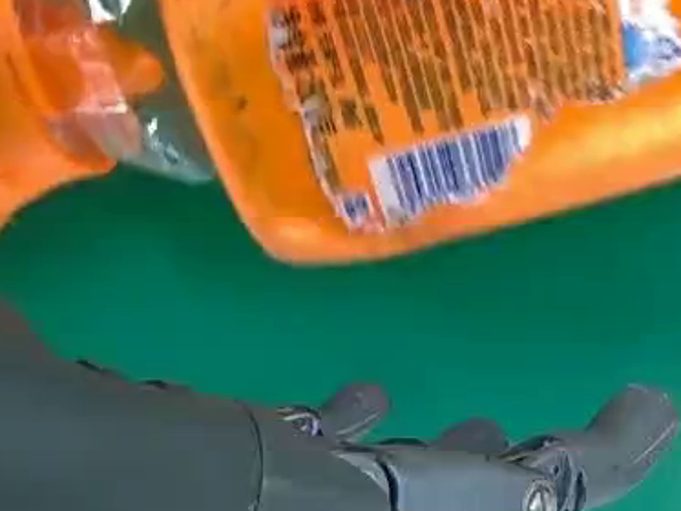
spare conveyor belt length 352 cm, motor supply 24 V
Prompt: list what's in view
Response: An orange container with a worn label, some clear plastic, another orange item at the left edge, a grey robotic hand and a green surface.

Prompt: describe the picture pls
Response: A grey robotic hand is at the bottom of the frame over a green background, with a scuffed orange container above it.

Prompt: camera to pixel (375, 125) distance pls
Response: 16.0 centimetres.

Prompt: Is the labelled bottle at (586, 41) less than 7.7 centimetres out from the lens? (Y/N)
Response: N.

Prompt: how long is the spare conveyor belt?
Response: The spare conveyor belt is 352 cm long.

Prompt: dist pixel (243, 134) to the labelled bottle at (586, 41)?
Response: 7.0 centimetres.

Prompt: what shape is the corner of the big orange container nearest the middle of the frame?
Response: Rounded

